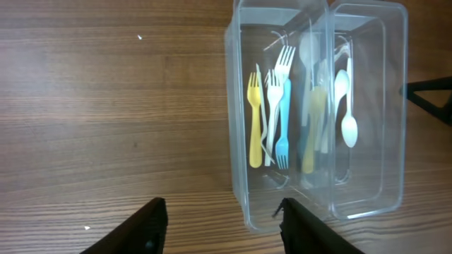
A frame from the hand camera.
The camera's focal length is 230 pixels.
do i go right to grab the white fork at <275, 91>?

Yes.

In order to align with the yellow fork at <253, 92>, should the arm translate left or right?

Right.

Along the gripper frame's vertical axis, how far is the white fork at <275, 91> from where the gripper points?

4.8 cm down.

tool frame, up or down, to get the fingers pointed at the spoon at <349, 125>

Down.

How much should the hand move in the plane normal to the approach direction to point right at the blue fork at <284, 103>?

10.4 cm right, 6.8 cm down.

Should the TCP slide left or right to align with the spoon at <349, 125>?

Right.

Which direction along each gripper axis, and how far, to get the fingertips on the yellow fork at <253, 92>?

4.6 cm right, 4.7 cm down, 30.7 cm forward.

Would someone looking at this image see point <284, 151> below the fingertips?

No.

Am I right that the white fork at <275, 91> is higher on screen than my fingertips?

Yes.

